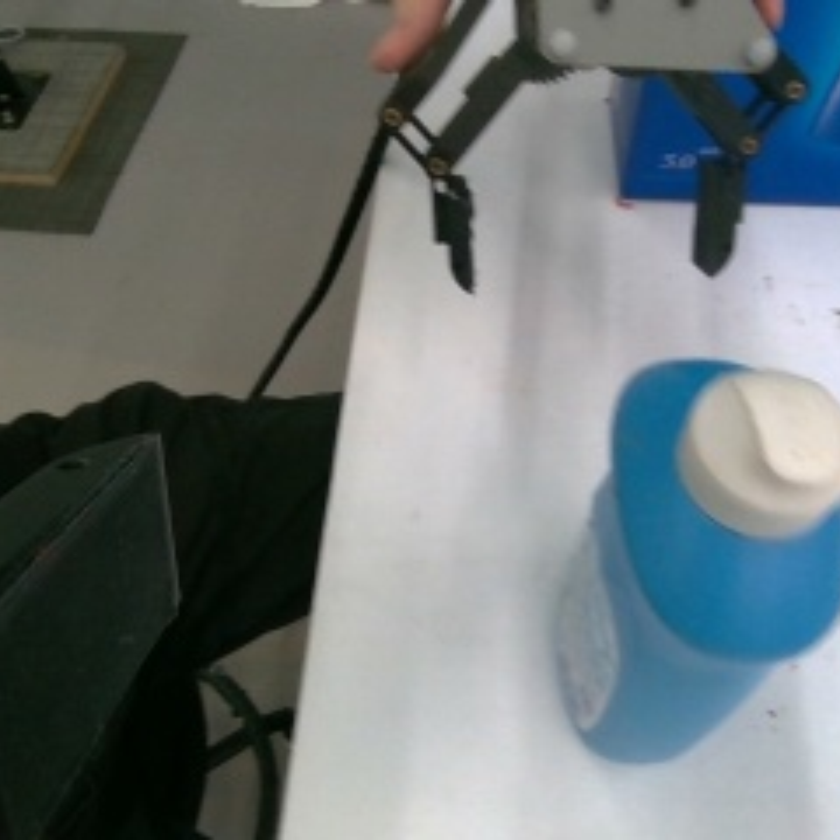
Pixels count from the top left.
> Before I pick it up, is the white cap wider than 1 centimeter?
yes
> Give me the direct distance from the white cap at (771, 446) to the bottle at (708, 575). Report lengths in centimeters. Answer in a sentence.
The distance is about 3.5 centimeters.
